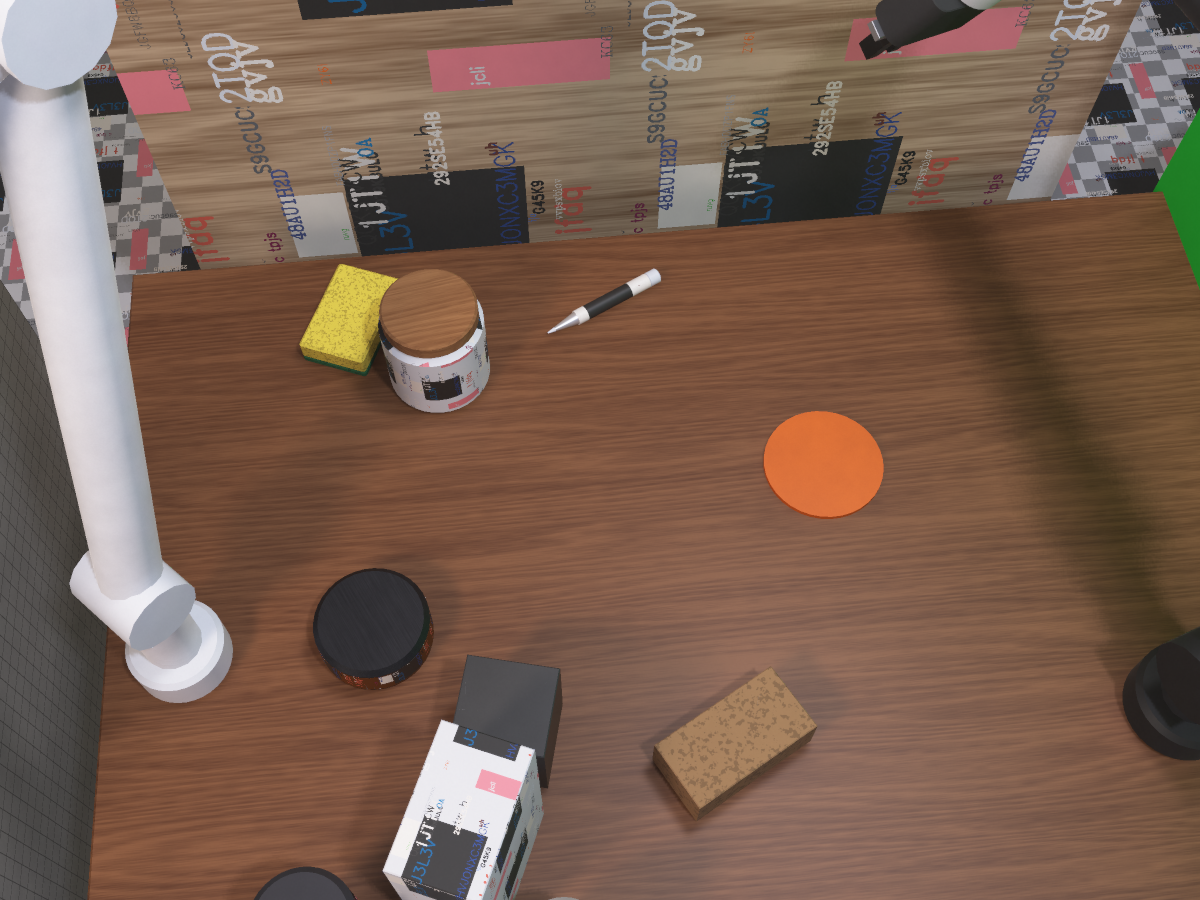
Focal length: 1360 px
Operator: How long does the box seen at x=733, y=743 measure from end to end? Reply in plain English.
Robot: It comes to about 10.7 cm.
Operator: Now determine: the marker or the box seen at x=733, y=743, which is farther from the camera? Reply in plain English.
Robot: The marker, I'd say.
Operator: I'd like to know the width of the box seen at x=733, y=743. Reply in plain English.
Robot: Just about 5.7 cm.
